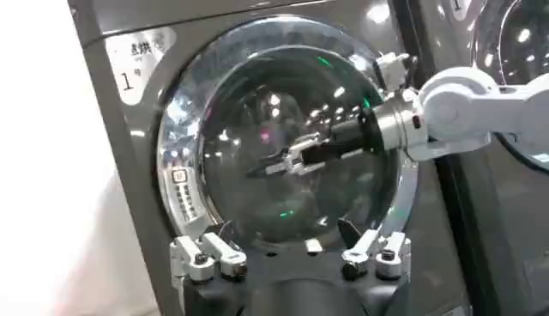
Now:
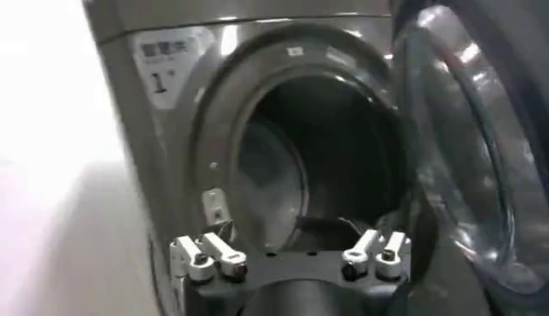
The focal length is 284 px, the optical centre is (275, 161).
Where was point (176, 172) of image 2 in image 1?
[142, 156]
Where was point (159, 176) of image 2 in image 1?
[129, 159]
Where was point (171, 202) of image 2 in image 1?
[138, 180]
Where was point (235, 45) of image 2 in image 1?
[195, 42]
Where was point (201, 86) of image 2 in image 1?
[163, 82]
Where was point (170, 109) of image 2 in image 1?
[136, 104]
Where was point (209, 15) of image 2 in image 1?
[173, 15]
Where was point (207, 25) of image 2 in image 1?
[170, 25]
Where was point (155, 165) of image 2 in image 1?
[126, 150]
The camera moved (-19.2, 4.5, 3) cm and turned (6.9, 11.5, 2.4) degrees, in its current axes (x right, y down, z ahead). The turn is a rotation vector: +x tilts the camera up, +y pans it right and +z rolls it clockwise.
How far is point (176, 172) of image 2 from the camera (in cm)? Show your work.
Same point in image 1: (142, 156)
Lens distortion: small
Without the rotation = (142, 156) rotated by (-6.9, -11.5, -2.4) degrees = (63, 200)
Shift in x = 63 - 176 = -113 px
Pixels from centre = 63 - 275 = -212 px
Depth = (focal length · move right - pixels from centre · move ahead) / shift = (284 · (-19.2) - (-212) · 3) / (-113) = (-5452.8 - (-636)) / (-113) = -4816.8 / (-113) = 42.6 cm
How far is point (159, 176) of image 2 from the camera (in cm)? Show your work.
Same point in image 1: (129, 159)
Lens distortion: small
Without the rotation = (129, 159) rotated by (-6.9, -11.5, -2.4) degrees = (46, 204)
Shift in x = 46 - 159 = -113 px
Pixels from centre = 46 - 275 = -229 px
Depth = (focal length · move right - pixels from centre · move ahead) / shift = (284 · (-19.2) - (-229) · 3) / (-113) = (-5452.8 - (-687)) / (-113) = -4765.8 / (-113) = 42.2 cm
